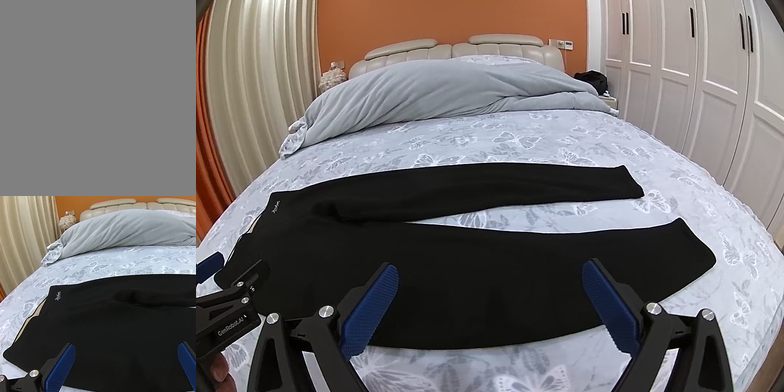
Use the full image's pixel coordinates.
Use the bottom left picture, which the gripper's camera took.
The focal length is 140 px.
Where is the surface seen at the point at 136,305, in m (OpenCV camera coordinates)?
(0.089, 0.028, 0.310)

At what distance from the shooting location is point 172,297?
30.1 centimetres

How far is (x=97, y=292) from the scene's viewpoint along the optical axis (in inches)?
16.40

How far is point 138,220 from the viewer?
0.78 metres

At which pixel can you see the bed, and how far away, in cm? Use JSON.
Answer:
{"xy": [126, 263], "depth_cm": 63.8}

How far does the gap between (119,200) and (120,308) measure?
1.88 meters

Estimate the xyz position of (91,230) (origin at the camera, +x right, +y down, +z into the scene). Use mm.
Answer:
(-63, -438, 881)

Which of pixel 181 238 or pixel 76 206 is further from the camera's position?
pixel 76 206

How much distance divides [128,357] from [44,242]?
2.04 metres

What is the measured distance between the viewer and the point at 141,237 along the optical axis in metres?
0.83

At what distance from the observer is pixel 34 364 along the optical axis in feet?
0.80

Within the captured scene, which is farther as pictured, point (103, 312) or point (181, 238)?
point (181, 238)

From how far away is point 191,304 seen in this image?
11.07 inches

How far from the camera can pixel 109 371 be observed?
0.664 feet

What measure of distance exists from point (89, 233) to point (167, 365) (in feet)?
2.97

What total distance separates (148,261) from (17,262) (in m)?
1.46

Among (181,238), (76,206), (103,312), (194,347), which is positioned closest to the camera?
(194,347)

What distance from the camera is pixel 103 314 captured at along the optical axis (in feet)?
1.01

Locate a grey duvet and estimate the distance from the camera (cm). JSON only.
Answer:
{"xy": [137, 229], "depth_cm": 80.4}
